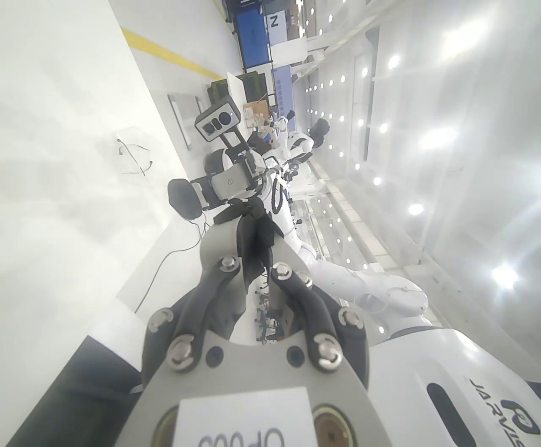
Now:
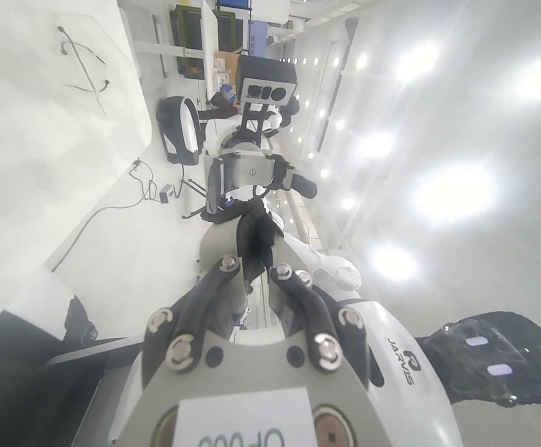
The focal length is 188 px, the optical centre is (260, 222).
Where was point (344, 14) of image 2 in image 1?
[363, 29]
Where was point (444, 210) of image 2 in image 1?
out of view
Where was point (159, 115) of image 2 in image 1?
[206, 168]
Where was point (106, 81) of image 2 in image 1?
[150, 161]
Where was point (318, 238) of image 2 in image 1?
[388, 255]
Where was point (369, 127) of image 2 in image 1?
[420, 121]
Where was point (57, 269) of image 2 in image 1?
[138, 310]
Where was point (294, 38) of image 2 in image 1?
[317, 67]
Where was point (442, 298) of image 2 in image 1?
out of view
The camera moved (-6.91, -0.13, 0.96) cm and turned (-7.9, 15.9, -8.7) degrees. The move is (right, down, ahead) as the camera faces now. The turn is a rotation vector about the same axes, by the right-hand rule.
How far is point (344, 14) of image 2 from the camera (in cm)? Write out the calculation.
In image 1: (363, 29)
Lens distortion: small
With the camera's turn undone = (363, 29) rotated by (7.9, -15.9, 8.7) degrees = (342, 15)
Shift in x = 342 - 344 = -2 px, too small to triangulate
Estimated depth ~ 566.0 cm
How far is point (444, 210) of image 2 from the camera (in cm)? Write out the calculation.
In image 1: out of view, so can't triangulate
Estimated depth ~ 405.0 cm
